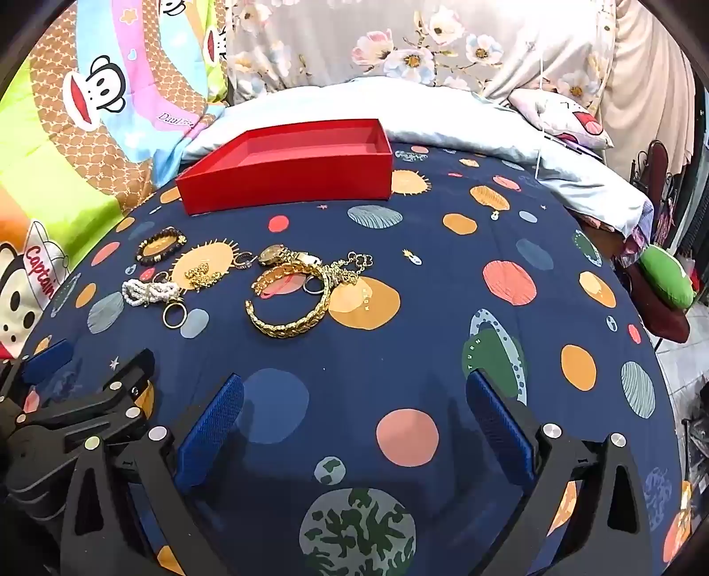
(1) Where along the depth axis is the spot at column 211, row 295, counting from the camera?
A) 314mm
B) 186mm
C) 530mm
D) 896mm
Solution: B) 186mm
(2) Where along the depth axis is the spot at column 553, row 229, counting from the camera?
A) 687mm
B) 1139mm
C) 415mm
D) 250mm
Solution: D) 250mm
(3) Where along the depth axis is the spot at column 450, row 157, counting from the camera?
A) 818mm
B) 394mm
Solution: B) 394mm
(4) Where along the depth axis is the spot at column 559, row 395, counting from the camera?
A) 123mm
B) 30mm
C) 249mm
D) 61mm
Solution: A) 123mm
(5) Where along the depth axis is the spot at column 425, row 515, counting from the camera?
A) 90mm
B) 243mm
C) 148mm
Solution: A) 90mm
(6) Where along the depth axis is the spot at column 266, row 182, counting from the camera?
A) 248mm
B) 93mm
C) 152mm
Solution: A) 248mm
